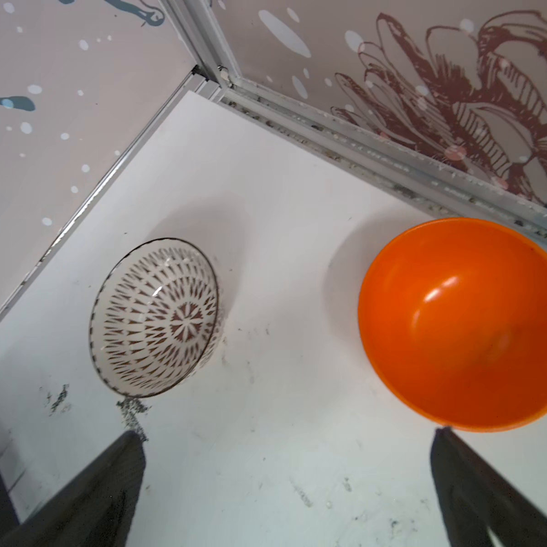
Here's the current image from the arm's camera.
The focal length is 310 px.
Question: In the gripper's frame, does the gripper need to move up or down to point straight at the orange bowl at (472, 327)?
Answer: Down.

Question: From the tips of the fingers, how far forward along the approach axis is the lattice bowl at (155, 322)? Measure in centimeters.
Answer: 16.8 centimeters.

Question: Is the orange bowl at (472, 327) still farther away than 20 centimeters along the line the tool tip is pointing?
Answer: No.

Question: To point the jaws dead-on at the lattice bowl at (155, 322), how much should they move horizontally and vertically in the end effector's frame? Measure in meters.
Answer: Left: 0.116 meters and down: 0.078 meters.

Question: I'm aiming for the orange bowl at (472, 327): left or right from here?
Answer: Right.

